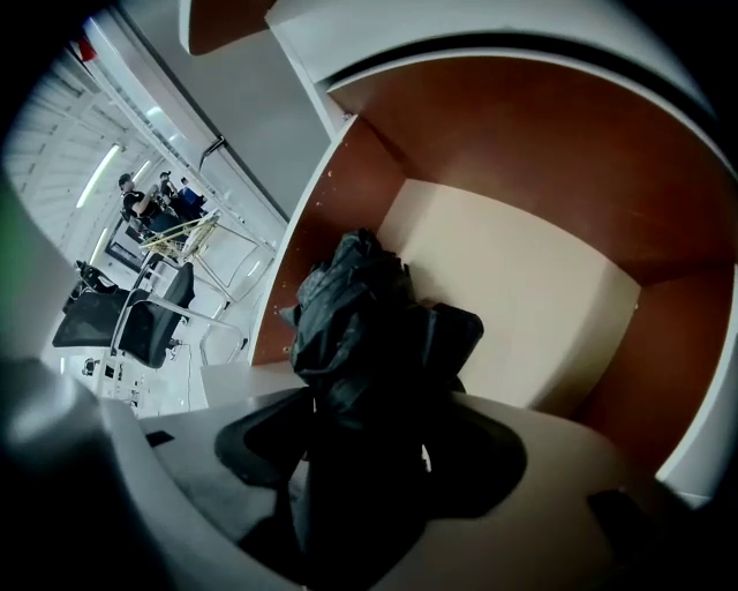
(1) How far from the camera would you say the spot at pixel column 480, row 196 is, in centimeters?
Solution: approx. 13.6 centimeters
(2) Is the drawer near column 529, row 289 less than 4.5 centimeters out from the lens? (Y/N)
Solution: N
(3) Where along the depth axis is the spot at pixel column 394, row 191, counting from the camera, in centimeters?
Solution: approx. 17.5 centimeters
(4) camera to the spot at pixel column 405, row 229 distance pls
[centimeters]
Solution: approx. 17.4 centimeters
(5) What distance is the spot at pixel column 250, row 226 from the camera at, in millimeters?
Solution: approx. 772 millimeters
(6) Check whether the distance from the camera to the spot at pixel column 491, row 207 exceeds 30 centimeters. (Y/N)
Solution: N
